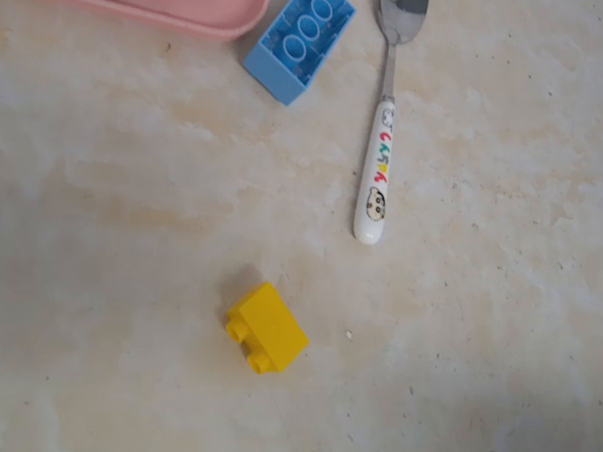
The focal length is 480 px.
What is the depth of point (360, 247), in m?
0.257
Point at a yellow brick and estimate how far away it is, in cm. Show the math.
Location: (267, 329)
Edges: (242, 297), (288, 365)
Size in pixels = sqrt((288 - 242)^2 + (365 - 297)^2) = 82 px
Actual size: about 3.3 cm
Distance from the camera = focal length * actual size / size in pixels = 480 * 3.3 / 82 = 19.3 cm
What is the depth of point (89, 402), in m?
0.183
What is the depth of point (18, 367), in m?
0.175
